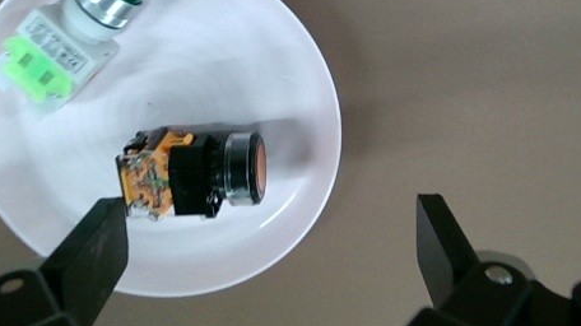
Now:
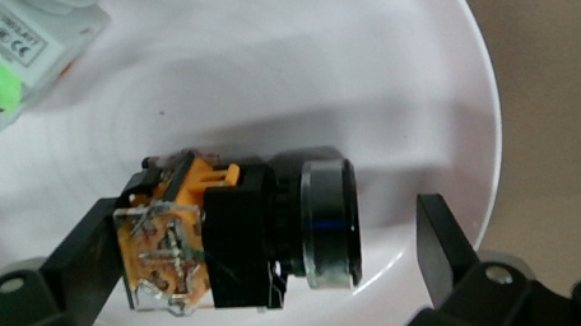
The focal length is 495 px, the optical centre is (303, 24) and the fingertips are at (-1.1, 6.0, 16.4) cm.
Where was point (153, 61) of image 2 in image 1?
[144, 72]
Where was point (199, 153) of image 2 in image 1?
[170, 129]
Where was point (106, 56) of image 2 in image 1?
[117, 68]
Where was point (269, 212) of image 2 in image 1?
[207, 159]
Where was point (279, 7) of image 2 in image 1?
[219, 42]
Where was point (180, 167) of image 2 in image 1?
[158, 136]
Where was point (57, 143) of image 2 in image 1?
[85, 121]
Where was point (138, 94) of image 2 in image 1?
[135, 92]
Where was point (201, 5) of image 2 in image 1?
[175, 40]
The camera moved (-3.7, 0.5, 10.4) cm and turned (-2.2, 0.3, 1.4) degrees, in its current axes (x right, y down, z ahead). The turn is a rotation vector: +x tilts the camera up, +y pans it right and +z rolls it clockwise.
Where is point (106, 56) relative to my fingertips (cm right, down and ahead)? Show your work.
Same point in image 1: (117, 68)
Lens distortion: small
With the camera's turn undone = (117, 68) rotated by (2.2, -0.3, -1.4) degrees = (115, 54)
Shift in x = 115 − 106 = 9 px, too small to triangulate
Depth by eye ≈ 14.9 cm
Right of the camera = (x − centre x) × depth / focal length = (106 − 303) × 14.9 / 495 = -5.9 cm
Down from the camera = (y − centre y) × depth / focal length = (56 − 24) × 14.9 / 495 = 1.0 cm
Offset = (right, down, depth) − fingertips = (-5.9, 1.0, 14.9) − (-1.1, 6.0, 16.4) = (-4.8, -5.0, -1.5) cm
Would the fingertips close on that exact spot? no
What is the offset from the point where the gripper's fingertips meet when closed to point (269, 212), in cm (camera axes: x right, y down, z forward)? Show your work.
Same point in image 1: (207, 159)
Lens distortion: small
With the camera's turn undone = (207, 159) rotated by (2.2, -0.3, -1.4) degrees = (208, 141)
Shift in y = 141 − 212 = -71 px
Pixels from centre = 141 − 24 = 117 px
Depth = (focal length × move down − pixels from centre × move ahead) / shift = (495 × 0.5 − 117 × 10.4) / (-71) = (247.5 − 1216.8) / (-71) = -969.3 / (-71) = 13.7 cm
Right of the camera = (x − centre x) × depth / focal length = (269 − 303) × 13.7 / 495 = -0.9 cm
Down from the camera = (y − centre y) × depth / focal length = (212 − 24) × 13.7 / 495 = 5.2 cm
Offset = (right, down, depth) − fingertips = (-0.9, 5.2, 13.7) − (-1.1, 6.0, 16.4) = (0.2, -0.8, -2.7) cm
Would the fingertips close on that exact spot? maybe
